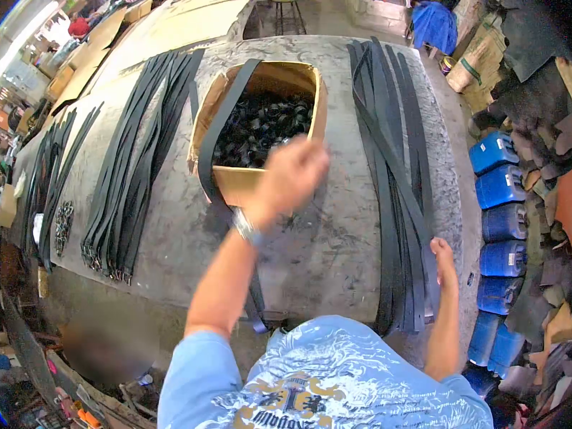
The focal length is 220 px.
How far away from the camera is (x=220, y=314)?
0.310 metres

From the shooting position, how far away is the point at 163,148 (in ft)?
2.353

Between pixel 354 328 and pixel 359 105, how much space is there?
0.685 metres

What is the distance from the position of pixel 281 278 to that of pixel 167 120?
74.7 cm

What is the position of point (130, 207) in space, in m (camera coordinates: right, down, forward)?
(-0.573, -0.032, 0.662)

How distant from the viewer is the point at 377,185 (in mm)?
614

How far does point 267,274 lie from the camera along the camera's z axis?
1.944ft

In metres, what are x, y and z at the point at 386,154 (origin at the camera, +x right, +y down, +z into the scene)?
(0.320, -0.194, 0.627)

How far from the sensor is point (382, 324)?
20.94 inches

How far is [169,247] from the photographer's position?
658 millimetres

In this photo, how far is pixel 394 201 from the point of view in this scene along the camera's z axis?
23.14 inches

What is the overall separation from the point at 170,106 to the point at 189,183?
0.393m

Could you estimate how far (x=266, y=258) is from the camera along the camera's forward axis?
0.601 m

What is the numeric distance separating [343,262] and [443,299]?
0.297 m

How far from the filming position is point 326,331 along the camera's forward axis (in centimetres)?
38.6

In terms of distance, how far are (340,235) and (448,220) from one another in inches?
14.62

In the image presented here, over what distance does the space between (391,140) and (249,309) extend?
0.688 meters

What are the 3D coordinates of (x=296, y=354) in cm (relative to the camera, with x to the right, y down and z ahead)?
(1.9, 22.7, 30.3)
